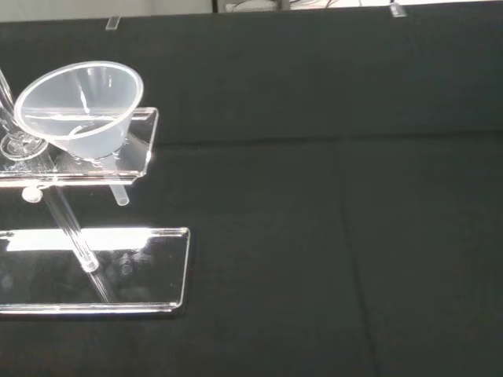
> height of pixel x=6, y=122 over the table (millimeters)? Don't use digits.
One hundred ninety-four millimetres
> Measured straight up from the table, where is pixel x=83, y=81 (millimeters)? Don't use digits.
Two hundred eleven millimetres
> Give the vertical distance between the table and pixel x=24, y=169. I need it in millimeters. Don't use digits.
One hundred seventy-seven millimetres
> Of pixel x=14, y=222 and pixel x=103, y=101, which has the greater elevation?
Pixel x=103, y=101
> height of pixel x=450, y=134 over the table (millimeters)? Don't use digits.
Zero millimetres
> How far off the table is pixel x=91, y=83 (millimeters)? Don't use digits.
Two hundred nine millimetres
